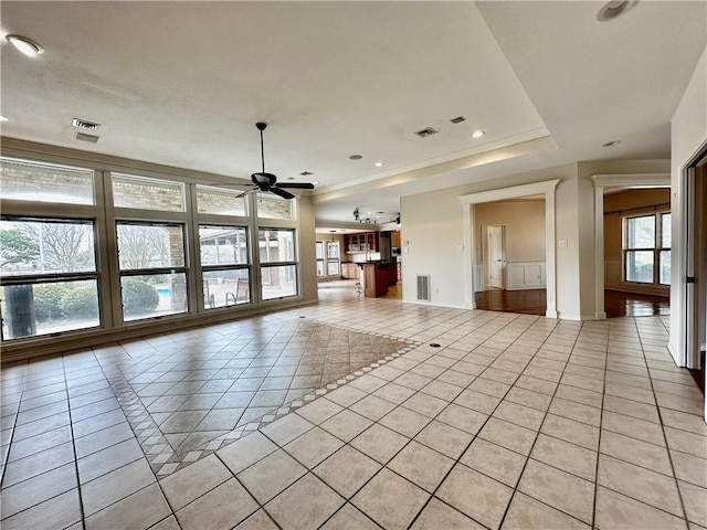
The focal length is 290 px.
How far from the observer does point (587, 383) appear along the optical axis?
265 centimetres

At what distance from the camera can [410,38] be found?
7.23 ft

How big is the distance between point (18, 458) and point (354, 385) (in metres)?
2.40

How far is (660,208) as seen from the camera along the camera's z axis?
263 inches

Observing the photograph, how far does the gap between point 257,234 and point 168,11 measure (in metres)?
4.84

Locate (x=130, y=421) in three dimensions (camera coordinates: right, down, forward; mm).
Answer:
(-1788, 1256, 2354)

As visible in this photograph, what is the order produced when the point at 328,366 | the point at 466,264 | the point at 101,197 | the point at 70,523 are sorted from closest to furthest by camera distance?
the point at 70,523 < the point at 328,366 < the point at 101,197 < the point at 466,264

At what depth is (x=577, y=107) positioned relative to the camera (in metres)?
2.95

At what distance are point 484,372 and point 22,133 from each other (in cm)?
616

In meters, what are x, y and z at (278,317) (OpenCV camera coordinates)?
(-1.56, 1.10, 6.12)

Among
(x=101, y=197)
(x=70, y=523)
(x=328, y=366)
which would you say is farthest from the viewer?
(x=101, y=197)

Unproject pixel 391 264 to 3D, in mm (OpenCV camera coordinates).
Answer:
(1253, -18, 9633)

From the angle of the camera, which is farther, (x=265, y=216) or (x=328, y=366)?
(x=265, y=216)

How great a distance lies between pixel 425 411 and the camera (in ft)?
7.54

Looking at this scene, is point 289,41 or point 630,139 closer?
point 289,41

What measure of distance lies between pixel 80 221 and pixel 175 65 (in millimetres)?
3415

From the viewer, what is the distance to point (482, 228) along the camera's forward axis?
8508 mm

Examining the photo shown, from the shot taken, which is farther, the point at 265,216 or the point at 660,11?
the point at 265,216

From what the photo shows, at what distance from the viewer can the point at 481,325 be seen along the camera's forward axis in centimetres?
484

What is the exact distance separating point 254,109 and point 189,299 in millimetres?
3867

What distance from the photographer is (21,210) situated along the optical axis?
388cm

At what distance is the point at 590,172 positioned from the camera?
4.82 meters

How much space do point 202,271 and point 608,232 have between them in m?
10.2
